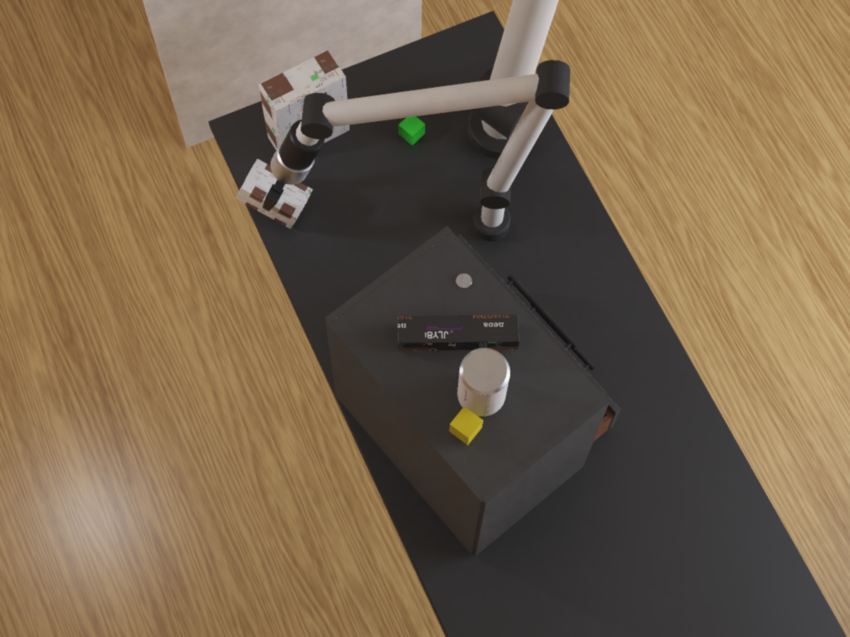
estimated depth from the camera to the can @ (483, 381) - 212 cm.
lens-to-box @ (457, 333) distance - 222 cm.
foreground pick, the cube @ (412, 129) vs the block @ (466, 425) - The block.
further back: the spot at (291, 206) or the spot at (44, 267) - The spot at (44, 267).
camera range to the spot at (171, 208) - 351 cm.
